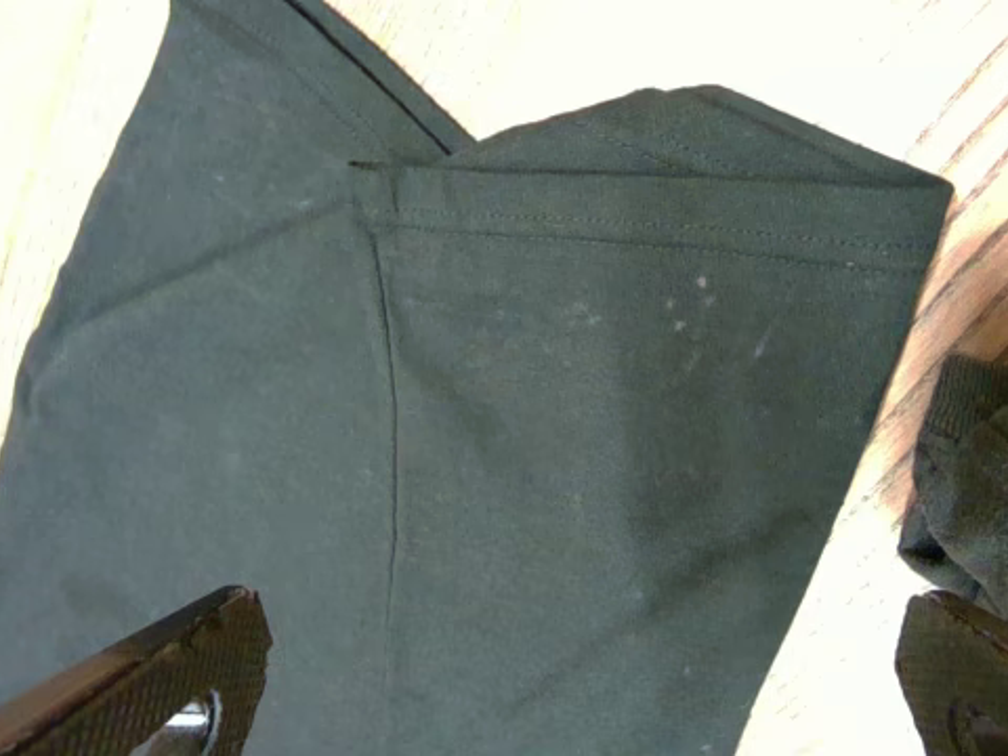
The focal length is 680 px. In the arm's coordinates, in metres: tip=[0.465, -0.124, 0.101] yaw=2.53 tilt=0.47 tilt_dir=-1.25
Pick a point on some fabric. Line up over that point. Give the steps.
Fabric: at (450, 395)
Spot straight below the gripper: (728, 445)
Offset right in the picture: about -0.093 m
Offset up in the picture: about 0.007 m
Picture right, in the arm's axes = (cos(yaw), sin(yaw)) = (cos(2.53), sin(2.53)) = (-0.819, 0.574)
Picture up, in the arm's axes = (-sin(yaw), cos(yaw)) = (-0.574, -0.819)
Move = offset right * picture right + offset up * picture up = -0.093 * (-0.819, 0.574) + 0.007 * (-0.574, -0.819) = (0.072, -0.059) m
New position = tip + move = (0.465, -0.124) + (0.072, -0.059) = (0.537, -0.183) m
Distance to move = sqrt(0.072^2 + (-0.059)^2) = 0.093 m
Already lined up (within 0.02 m)? 0.093 >= 0.02, so no
